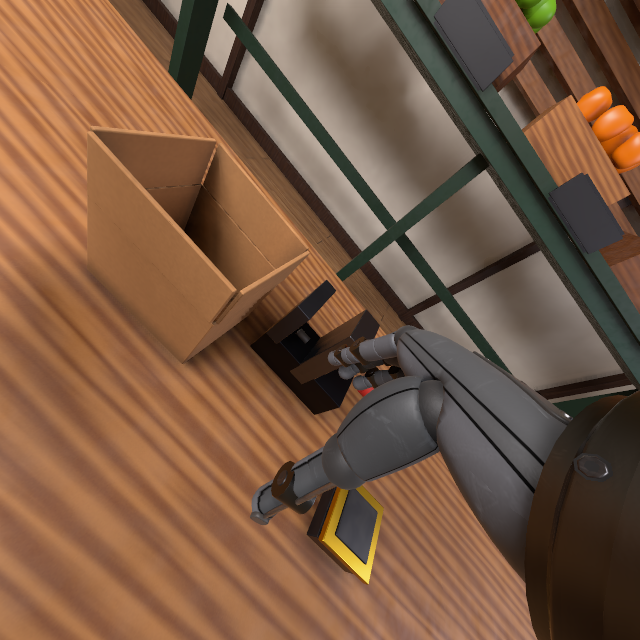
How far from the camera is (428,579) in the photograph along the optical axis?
50.4 cm

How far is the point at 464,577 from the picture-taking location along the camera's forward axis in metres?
0.572

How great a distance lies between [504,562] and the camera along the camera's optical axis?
699 millimetres

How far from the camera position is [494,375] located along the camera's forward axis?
0.068 metres

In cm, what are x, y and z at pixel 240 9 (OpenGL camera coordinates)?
(-67.7, 264.6, -202.7)

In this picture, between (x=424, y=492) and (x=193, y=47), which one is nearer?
(x=424, y=492)

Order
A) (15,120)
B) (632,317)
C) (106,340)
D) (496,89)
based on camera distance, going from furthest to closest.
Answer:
(632,317), (496,89), (15,120), (106,340)

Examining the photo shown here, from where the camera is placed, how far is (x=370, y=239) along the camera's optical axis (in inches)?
99.31

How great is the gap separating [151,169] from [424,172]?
2.337 meters

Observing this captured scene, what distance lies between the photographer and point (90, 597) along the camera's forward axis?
9.39 inches

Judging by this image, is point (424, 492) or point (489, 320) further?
point (489, 320)

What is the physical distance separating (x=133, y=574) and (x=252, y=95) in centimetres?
324.2

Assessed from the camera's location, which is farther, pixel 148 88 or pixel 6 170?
pixel 148 88

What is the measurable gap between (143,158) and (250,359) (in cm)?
33.4

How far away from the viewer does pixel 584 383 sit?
2288 millimetres

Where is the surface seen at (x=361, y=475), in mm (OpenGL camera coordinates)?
(14, -52, -79)

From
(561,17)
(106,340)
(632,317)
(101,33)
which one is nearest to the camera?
(106,340)

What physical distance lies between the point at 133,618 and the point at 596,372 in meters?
3.447

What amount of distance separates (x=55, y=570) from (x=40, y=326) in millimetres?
265

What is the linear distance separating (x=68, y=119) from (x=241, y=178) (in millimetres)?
410

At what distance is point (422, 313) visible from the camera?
2.686 metres

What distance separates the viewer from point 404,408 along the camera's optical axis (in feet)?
0.236

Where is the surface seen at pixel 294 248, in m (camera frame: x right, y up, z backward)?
(-0.040, 0.111, -0.369)
